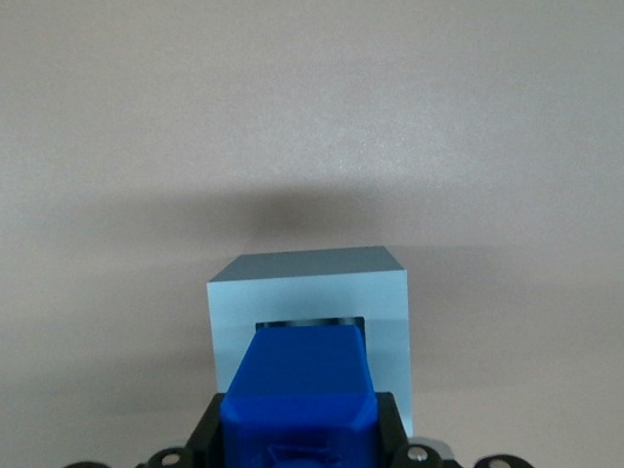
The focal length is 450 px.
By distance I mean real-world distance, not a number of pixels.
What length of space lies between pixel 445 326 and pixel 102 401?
0.228 metres

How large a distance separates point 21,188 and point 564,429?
383mm

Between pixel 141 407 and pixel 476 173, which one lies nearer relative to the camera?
pixel 476 173

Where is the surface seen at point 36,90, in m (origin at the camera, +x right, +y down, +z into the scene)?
(-0.163, -0.085, 0.278)

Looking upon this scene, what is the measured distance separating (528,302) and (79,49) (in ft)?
1.036

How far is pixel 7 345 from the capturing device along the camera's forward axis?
294 mm

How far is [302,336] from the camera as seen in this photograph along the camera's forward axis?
7.25 inches

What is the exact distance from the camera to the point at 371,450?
12.9 centimetres

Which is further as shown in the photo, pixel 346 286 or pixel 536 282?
pixel 536 282

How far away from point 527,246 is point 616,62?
0.406 ft

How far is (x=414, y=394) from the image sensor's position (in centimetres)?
29.1

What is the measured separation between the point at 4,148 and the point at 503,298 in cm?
32.2

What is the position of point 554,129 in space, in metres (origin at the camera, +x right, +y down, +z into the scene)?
(0.150, -0.065, 0.272)

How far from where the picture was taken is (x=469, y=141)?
0.899 ft

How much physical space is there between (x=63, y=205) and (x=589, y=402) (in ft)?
1.190

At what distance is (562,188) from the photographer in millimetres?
275

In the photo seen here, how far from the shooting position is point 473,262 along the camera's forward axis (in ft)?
0.923

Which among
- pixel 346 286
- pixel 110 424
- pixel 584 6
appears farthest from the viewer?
pixel 110 424

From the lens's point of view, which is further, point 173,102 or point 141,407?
point 141,407

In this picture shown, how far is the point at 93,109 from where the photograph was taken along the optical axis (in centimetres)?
27.8

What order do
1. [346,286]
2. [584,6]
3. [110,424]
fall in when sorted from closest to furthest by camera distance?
[346,286] → [584,6] → [110,424]

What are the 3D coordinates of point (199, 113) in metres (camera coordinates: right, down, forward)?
(-0.067, -0.072, 0.277)

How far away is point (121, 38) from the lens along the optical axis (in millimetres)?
274
